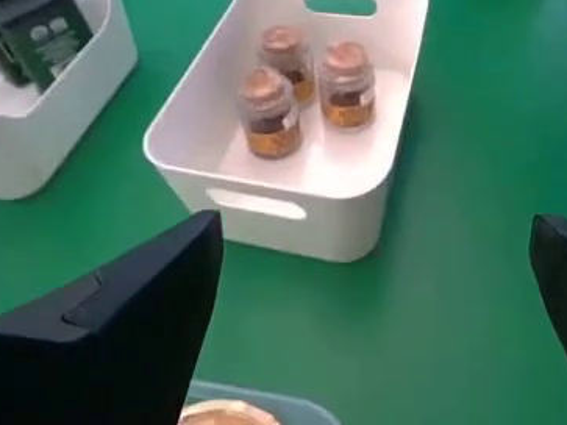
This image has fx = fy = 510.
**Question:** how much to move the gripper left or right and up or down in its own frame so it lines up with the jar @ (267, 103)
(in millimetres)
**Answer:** Aligning the claw with the jar @ (267, 103) in the end effector's frame takes 44 mm left and 30 mm down.

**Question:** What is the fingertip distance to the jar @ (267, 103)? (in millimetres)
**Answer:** I estimate 233 mm.

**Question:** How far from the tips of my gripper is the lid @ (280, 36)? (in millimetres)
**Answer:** The fingertips are 280 mm from the lid @ (280, 36).

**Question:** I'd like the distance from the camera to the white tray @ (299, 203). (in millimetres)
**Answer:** Depth: 262 mm.

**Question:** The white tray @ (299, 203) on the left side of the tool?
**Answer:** yes

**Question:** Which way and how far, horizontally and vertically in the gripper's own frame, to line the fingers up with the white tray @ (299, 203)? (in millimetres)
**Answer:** In the tool frame, pointing the fingers straight at the white tray @ (299, 203) calls for a shift of 21 mm left and 60 mm down.

